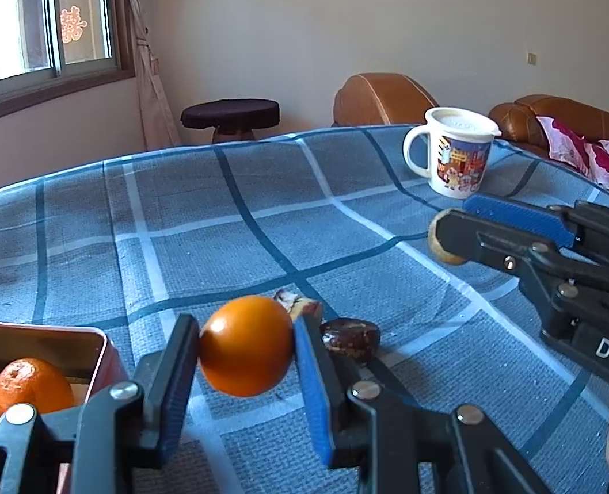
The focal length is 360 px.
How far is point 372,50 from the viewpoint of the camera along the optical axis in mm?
2156

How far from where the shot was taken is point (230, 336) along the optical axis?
0.112 meters

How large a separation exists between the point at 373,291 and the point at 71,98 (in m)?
1.759

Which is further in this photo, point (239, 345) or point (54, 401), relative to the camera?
point (54, 401)

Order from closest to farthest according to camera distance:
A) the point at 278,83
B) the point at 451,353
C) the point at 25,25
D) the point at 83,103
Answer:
the point at 451,353, the point at 25,25, the point at 83,103, the point at 278,83

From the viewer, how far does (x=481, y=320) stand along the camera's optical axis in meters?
0.233

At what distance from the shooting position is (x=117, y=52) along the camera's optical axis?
68.41 inches

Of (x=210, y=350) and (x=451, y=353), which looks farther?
(x=451, y=353)

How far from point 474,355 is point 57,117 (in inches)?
69.18

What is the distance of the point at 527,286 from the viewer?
108 millimetres

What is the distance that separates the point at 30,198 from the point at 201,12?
2355 millimetres

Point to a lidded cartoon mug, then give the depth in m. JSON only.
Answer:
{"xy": [455, 158], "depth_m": 0.397}

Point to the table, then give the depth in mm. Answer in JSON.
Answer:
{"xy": [198, 215], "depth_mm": 336}

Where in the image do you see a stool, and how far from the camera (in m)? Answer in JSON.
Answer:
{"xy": [230, 116], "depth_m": 1.855}

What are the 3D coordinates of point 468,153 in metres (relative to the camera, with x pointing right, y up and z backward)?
(0.203, 0.109, -0.386)

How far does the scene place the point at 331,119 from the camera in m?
2.429

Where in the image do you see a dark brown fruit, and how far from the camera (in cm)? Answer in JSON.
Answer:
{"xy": [349, 339], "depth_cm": 18.7}

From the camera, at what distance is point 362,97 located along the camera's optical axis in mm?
1439

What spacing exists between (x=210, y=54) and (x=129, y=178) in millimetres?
2269

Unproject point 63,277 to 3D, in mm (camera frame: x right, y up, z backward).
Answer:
(-207, -29, -253)

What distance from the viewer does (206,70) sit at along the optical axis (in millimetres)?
2207
